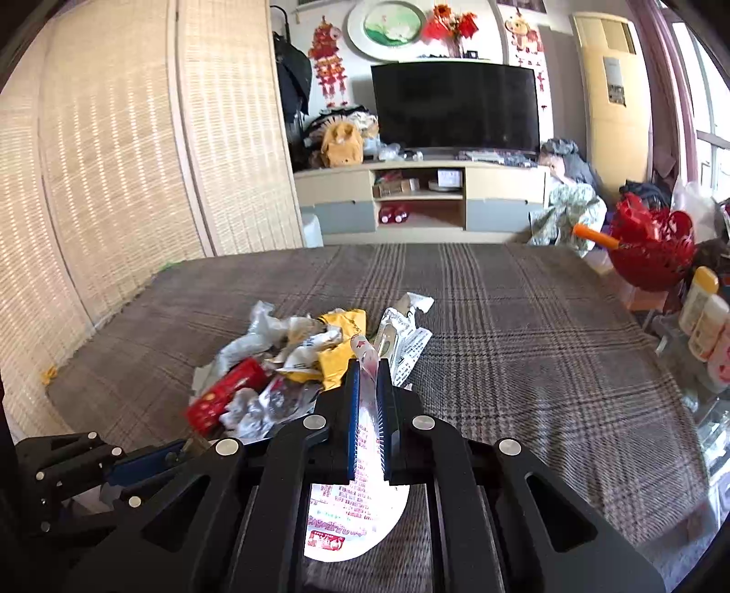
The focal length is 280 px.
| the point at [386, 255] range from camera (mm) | 492 |
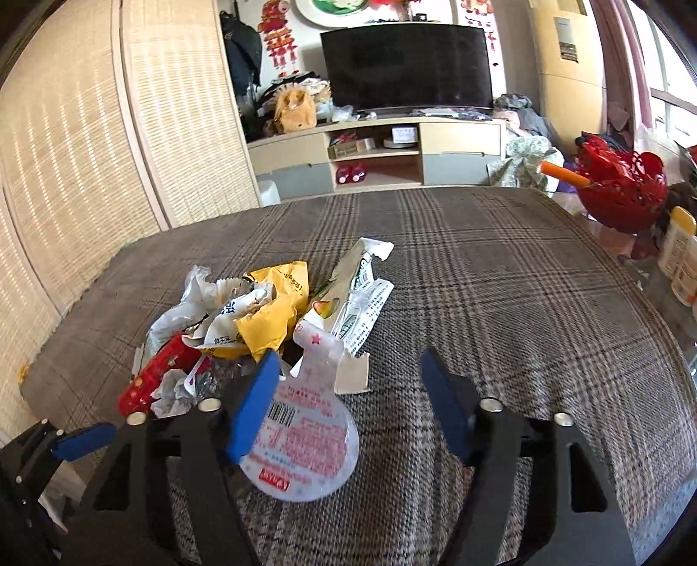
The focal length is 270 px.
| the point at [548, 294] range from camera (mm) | 197 |
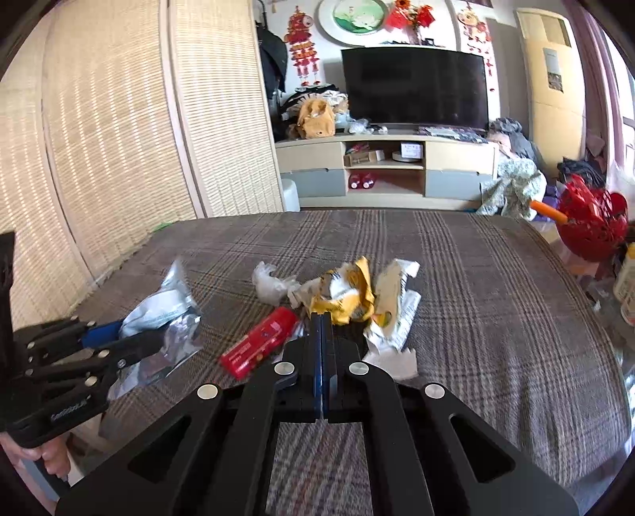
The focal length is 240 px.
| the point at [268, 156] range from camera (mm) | 1018 |
